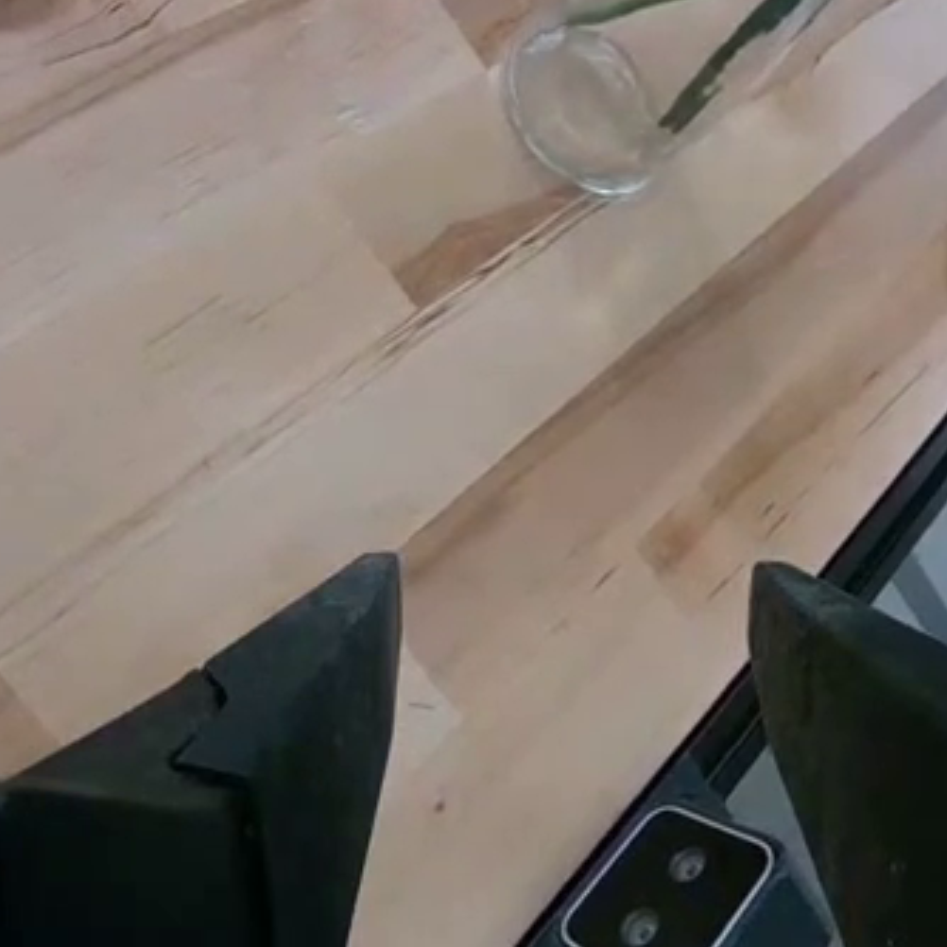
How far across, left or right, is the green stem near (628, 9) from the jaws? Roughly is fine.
Right 2 centimetres
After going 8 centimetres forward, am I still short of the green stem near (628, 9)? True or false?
True
